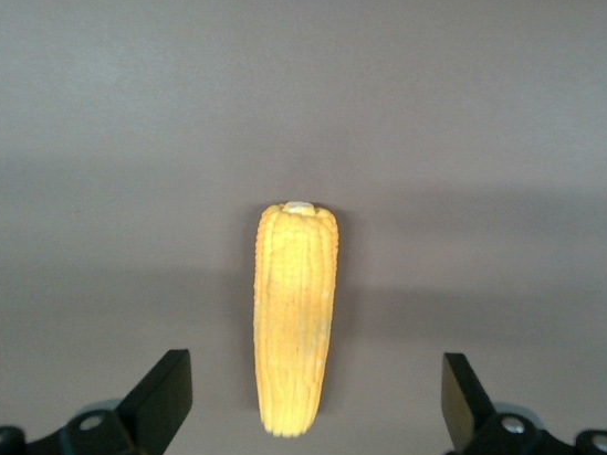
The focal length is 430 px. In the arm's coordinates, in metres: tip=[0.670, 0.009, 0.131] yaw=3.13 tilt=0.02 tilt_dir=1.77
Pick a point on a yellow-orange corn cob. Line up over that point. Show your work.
Yellow-orange corn cob: pixel (297, 233)
Where the gripper would land: (328, 286)
Gap right in the picture: about -0.017 m
Gap up in the picture: about 0.034 m
Picture right, in the arm's axes = (cos(yaw), sin(yaw)) = (cos(3.13), sin(3.13)) = (-1.000, 0.012)
Picture up, in the arm's axes = (-sin(yaw), cos(yaw)) = (-0.012, -1.000)
Move = gap right * picture right + gap up * picture up = -0.017 * (-1.000, 0.012) + 0.034 * (-0.012, -1.000) = (0.017, -0.034) m
Goal = tip + move = (0.670, 0.009) + (0.017, -0.034) = (0.687, -0.025) m
Distance to move = sqrt(0.017^2 + (-0.034)^2) = 0.038 m
Already lined up (within 0.02 m)? 0.038 >= 0.02, so no
